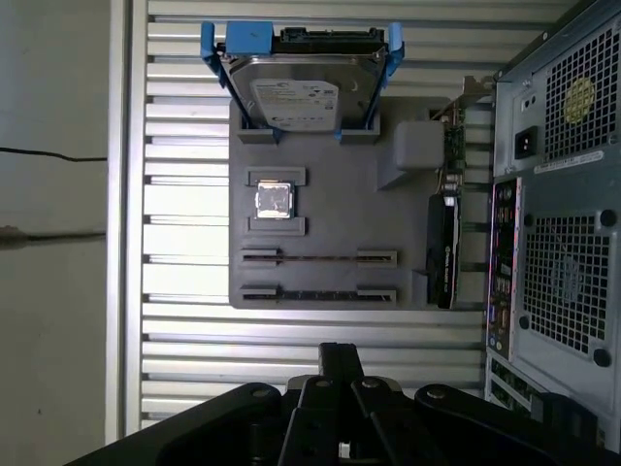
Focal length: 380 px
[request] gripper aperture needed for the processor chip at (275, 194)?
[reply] To grasp the processor chip at (275, 194), the gripper must open about 3.4 cm.
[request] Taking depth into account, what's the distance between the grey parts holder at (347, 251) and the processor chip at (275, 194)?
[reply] The distance separating the grey parts holder at (347, 251) and the processor chip at (275, 194) is roughly 8.8 cm.
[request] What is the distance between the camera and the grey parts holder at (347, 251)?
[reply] The camera is separated from the grey parts holder at (347, 251) by 37.0 cm.
